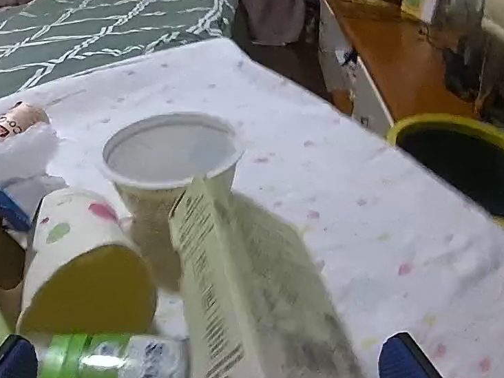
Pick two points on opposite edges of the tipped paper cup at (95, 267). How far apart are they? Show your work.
True size ≈ 5.6 cm
Endpoints: (26, 258), (151, 275)
Size in the image = √((151 − 26)² + (275 − 258)²) = 126 px
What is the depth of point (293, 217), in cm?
27.9
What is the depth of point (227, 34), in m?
1.38
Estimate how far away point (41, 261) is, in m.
0.17
